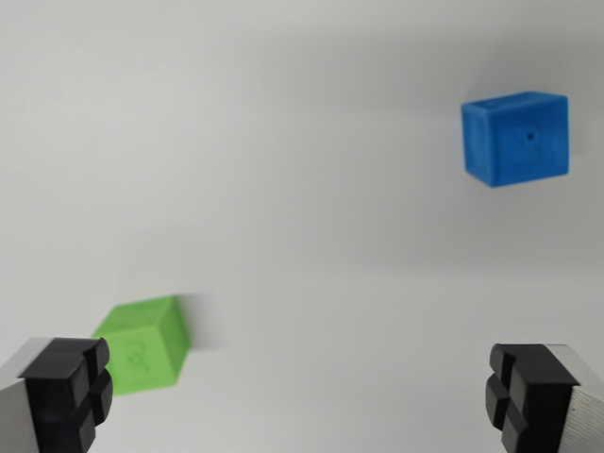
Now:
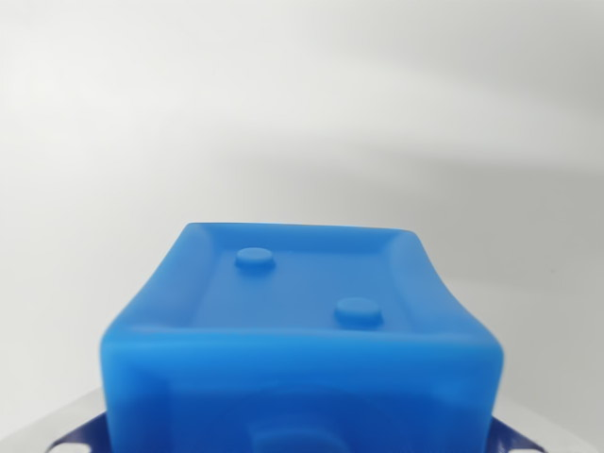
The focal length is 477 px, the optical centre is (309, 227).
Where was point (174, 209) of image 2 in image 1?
[422, 142]
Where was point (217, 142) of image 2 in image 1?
[445, 95]
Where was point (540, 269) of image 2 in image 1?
out of view
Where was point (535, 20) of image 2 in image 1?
out of view
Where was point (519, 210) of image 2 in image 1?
out of view
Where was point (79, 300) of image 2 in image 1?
[370, 210]
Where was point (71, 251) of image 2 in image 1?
[363, 181]
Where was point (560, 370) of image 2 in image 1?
out of view
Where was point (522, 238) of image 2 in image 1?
out of view
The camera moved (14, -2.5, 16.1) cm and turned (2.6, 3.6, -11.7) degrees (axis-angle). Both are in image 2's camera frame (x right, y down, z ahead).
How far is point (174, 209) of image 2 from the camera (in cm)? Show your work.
Match in image 1: (422, 142)
Lens distortion: small
Without the rotation = (422, 142) rotated by (-2.6, -3.6, 11.7) degrees = (403, 186)
Shift in x = 403 - 174 = 229 px
Pixels from centre = 403 - 309 = 94 px
Depth = (focal length * move right - pixels from centre * move ahead) / shift = (477 * 14 - 94 * 16.1) / 229 = (6678 - 1513.4) / 229 = 5164.6 / 229 = 22.6 cm
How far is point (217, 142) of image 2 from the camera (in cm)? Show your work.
Match in image 1: (445, 95)
Lens distortion: small
Without the rotation = (445, 95) rotated by (-2.6, -3.6, 11.7) degrees = (433, 146)
Shift in x = 433 - 217 = 216 px
Pixels from centre = 433 - 309 = 124 px
Depth = (focal length * move right - pixels from centre * move ahead) / shift = (477 * 14 - 124 * 16.1) / 216 = (6678 - 1996.4) / 216 = 4681.6 / 216 = 21.7 cm
